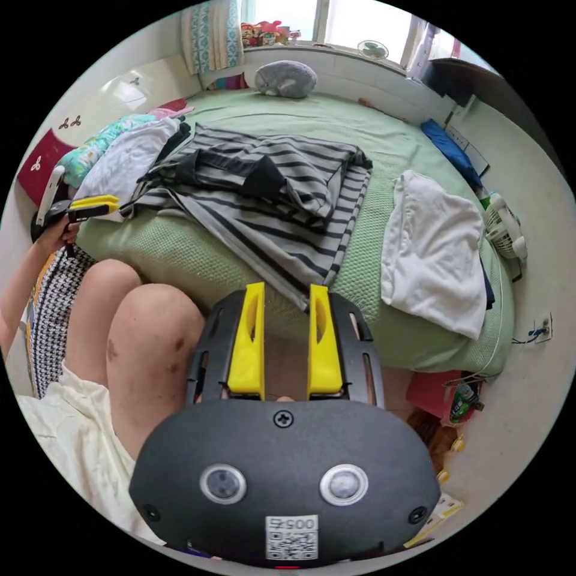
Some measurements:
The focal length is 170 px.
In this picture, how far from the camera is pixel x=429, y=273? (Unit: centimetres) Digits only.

21.6

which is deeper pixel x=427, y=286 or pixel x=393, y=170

pixel x=393, y=170

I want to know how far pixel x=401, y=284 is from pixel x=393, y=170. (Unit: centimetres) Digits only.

35.8

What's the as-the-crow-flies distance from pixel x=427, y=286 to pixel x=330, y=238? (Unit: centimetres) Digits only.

17.4

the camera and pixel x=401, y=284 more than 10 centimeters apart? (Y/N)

Y

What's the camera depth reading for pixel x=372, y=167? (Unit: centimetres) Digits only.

31.0

